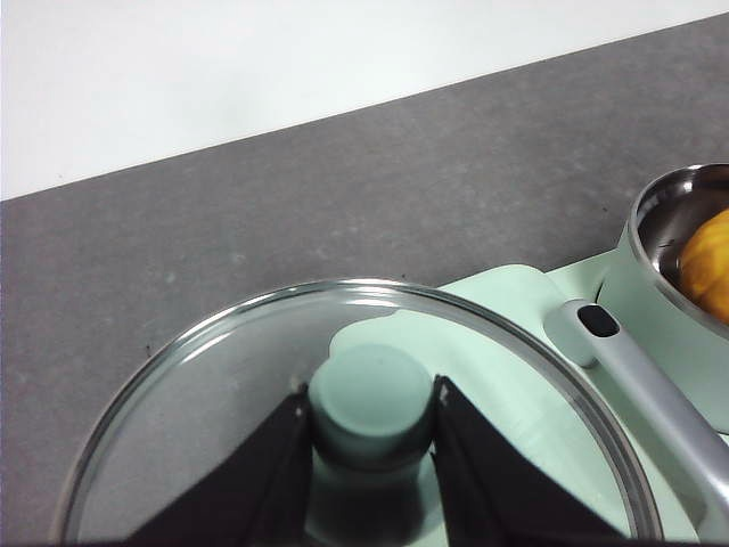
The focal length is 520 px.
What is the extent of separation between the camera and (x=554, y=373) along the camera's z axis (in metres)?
0.17

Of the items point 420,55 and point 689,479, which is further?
point 420,55

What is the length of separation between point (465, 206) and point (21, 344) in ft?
1.42

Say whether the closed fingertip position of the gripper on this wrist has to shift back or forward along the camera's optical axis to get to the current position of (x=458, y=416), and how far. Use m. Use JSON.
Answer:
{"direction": "back", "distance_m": 0.024}

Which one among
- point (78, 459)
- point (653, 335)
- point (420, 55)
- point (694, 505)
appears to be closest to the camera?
point (78, 459)

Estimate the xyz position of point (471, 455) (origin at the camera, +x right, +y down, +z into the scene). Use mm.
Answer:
(16, 30, 85)

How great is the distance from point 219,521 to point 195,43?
569mm

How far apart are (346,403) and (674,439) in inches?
8.28

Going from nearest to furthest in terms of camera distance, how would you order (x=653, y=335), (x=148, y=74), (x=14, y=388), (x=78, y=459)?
(x=78, y=459), (x=653, y=335), (x=14, y=388), (x=148, y=74)

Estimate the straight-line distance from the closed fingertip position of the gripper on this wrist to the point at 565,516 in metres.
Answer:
0.06

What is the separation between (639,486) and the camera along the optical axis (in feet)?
0.47

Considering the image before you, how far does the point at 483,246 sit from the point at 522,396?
344 millimetres

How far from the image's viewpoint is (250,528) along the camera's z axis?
0.07 metres

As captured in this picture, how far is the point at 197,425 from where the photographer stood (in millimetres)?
163

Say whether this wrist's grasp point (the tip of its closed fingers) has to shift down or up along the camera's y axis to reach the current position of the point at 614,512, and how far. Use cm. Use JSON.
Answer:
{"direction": "down", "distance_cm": 3.7}

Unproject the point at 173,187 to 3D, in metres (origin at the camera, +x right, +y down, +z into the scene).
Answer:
(-0.224, -0.098, 0.584)

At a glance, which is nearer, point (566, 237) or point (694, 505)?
point (694, 505)

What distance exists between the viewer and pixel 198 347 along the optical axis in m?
0.17

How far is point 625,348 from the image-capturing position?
277 millimetres

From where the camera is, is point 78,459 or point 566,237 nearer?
point 78,459

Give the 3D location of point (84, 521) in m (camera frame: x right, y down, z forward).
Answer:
(-0.076, 0.065, 0.136)

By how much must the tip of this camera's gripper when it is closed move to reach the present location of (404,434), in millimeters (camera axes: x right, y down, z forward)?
(5, 3, -18)

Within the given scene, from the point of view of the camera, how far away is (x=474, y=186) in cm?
56.5

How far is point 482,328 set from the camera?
185 mm

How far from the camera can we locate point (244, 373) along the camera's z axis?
174 millimetres

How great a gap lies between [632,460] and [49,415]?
0.42m

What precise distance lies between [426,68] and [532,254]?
0.32 m
